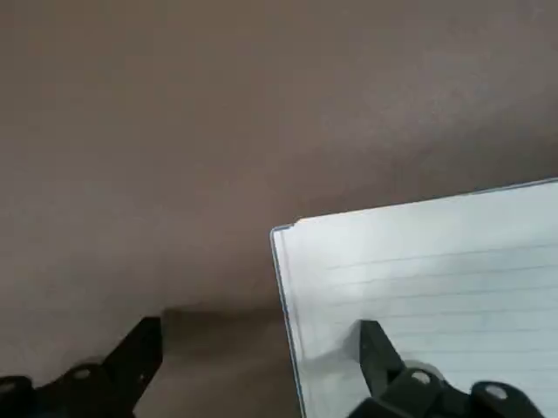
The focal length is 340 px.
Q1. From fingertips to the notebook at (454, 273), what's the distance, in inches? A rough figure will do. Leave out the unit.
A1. 3

